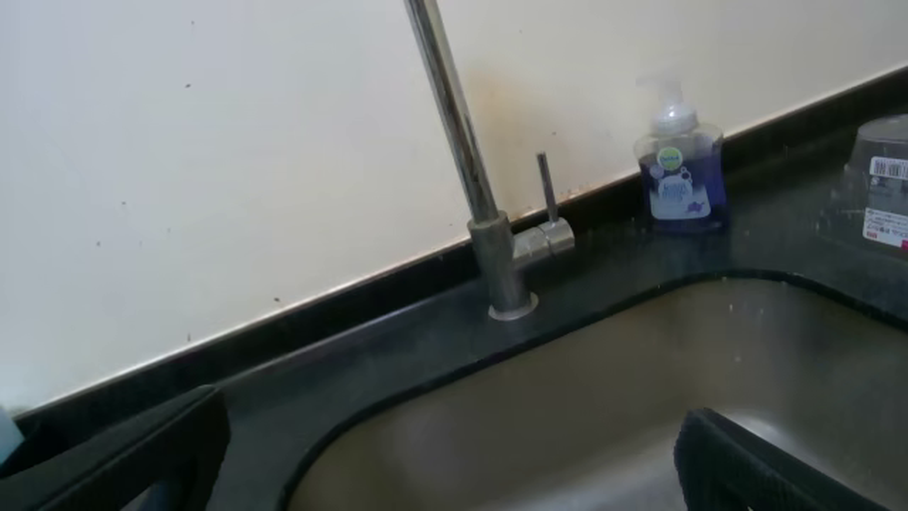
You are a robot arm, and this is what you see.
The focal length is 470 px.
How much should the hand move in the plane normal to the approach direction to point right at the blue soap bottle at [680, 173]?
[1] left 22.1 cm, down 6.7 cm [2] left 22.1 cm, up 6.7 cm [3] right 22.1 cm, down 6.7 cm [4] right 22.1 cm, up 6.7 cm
[3] right 22.1 cm, down 6.7 cm
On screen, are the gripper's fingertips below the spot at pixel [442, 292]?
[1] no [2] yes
[2] yes
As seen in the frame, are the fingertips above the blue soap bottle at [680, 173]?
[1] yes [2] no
[2] no
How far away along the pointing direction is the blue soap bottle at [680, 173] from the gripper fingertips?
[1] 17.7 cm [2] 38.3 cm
[2] 38.3 cm
